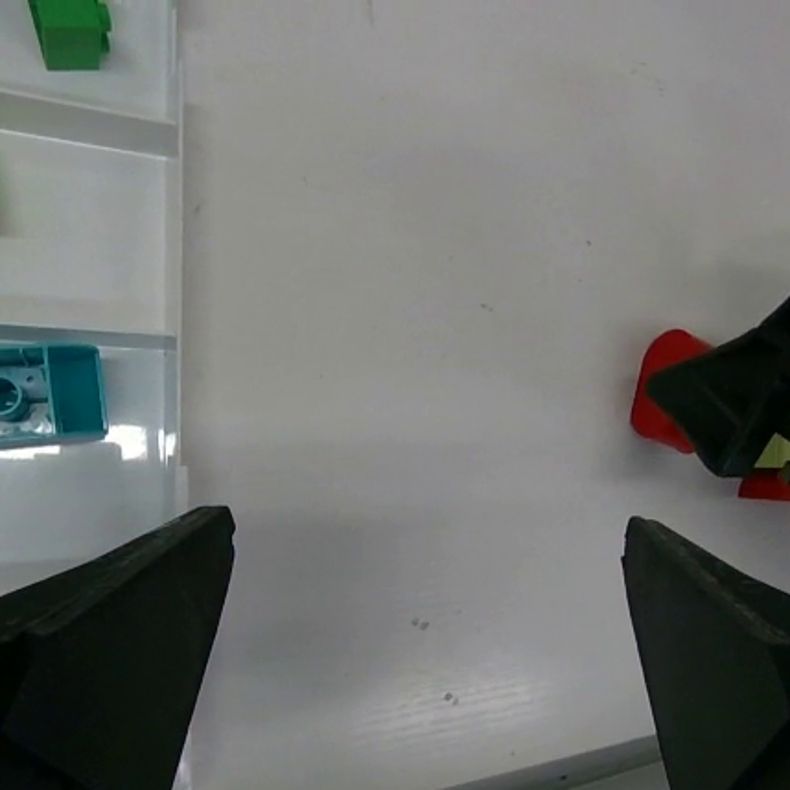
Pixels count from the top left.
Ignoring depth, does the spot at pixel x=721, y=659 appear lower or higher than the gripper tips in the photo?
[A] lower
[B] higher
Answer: [A] lower
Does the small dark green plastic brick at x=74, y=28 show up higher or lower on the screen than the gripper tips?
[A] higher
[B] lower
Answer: [A] higher
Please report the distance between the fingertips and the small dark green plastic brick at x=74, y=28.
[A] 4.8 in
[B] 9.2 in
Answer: [B] 9.2 in
